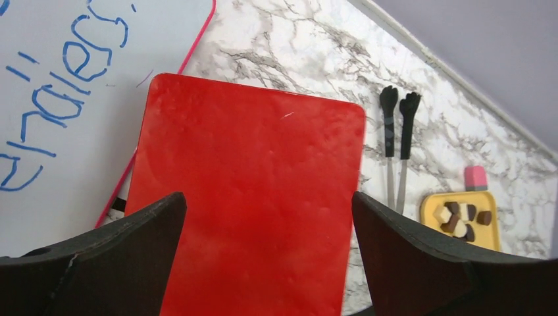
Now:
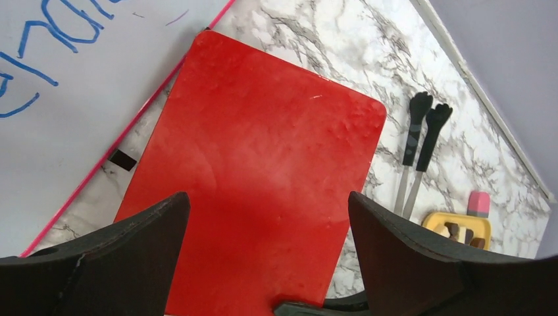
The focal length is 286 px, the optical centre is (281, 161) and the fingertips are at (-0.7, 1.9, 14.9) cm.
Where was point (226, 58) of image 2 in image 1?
[186, 97]
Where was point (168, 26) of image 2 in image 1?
[138, 86]
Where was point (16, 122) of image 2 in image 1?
[28, 192]
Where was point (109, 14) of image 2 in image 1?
[86, 91]
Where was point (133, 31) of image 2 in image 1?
[109, 99]
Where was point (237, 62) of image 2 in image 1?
[198, 99]
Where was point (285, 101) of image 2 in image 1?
[257, 126]
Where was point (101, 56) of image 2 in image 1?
[86, 125]
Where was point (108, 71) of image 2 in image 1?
[95, 135]
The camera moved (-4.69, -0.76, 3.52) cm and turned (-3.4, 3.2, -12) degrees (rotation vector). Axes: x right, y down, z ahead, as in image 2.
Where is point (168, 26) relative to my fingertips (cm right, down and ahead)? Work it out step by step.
In image 1: (138, 86)
Lens distortion: small
Corrected for the turn = (138, 86) rotated by (3.4, -3.2, 12) degrees = (136, 34)
Shift in x = 136 - 168 = -32 px
Pixels from centre = 136 - 281 = -145 px
Depth = (focal length × move right - pixels from centre × move ahead) / shift = (286 × (-4.69) - (-145) × 3.52) / (-32) = (-1341.34 - (-510.4)) / (-32) = -830.94 / (-32) = 26.0 cm
Right of the camera ≈ -10.4 cm
Down from the camera ≈ -12.4 cm
Offset = (right, down, depth) - fingertips = (-10.4, -12.4, 26.0) - (-0.7, 1.9, 14.9) = (-9.7, -14.3, 11.1) cm
Between the fingers? no
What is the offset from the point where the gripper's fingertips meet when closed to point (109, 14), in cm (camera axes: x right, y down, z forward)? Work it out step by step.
In image 1: (86, 91)
Lens distortion: small
Corrected for the turn = (86, 91) rotated by (3.4, -3.2, 12) degrees = (79, 26)
Shift in x = 79 - 109 = -30 px
Pixels from centre = 79 - 281 = -202 px
Depth = (focal length × move right - pixels from centre × move ahead) / shift = (286 × (-4.69) - (-202) × 3.52) / (-30) = (-1341.34 - (-711.04)) / (-30) = -630.3 / (-30) = 21.0 cm
Right of the camera ≈ -12.9 cm
Down from the camera ≈ -10.9 cm
Offset = (right, down, depth) - fingertips = (-12.9, -10.9, 21.0) - (-0.7, 1.9, 14.9) = (-12.2, -12.8, 6.1) cm
Between the fingers? no
